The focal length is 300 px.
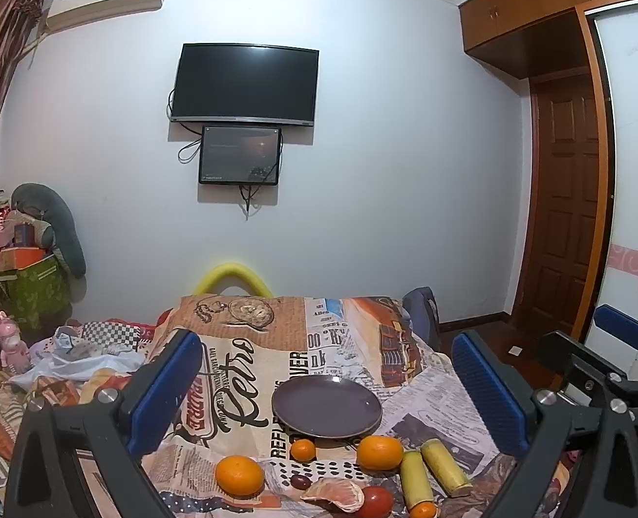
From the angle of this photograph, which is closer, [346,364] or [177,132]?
[346,364]

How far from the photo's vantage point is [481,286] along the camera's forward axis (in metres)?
2.03

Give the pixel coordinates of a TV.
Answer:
(243,85)

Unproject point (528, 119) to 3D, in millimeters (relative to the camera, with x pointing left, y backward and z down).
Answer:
(-1649, -1752, -1082)

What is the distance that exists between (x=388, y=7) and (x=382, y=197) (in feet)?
4.22

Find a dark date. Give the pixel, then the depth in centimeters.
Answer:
(299, 482), 32.3 centimeters

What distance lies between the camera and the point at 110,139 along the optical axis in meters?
1.21

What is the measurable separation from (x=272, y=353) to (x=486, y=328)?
1988mm

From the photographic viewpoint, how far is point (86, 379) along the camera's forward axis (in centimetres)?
48.3

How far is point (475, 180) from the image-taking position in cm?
180.4

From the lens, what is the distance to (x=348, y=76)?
4.749 feet

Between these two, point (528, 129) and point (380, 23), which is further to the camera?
point (528, 129)

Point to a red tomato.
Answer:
[374, 503]

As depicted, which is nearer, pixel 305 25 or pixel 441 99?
pixel 305 25

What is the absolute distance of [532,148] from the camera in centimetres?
176.9

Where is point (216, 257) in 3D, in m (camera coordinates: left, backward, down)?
(0.538, -1.510, -0.005)

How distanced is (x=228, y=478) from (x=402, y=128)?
1.77 metres

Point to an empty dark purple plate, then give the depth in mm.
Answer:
[327,407], 500 mm

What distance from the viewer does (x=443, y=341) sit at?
1884 mm

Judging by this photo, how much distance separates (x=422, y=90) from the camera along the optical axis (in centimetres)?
156.5

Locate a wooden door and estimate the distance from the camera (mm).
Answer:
[566,223], 1555 mm

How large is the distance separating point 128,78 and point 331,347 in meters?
1.64

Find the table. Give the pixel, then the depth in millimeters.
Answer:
[239,321], 745 millimeters
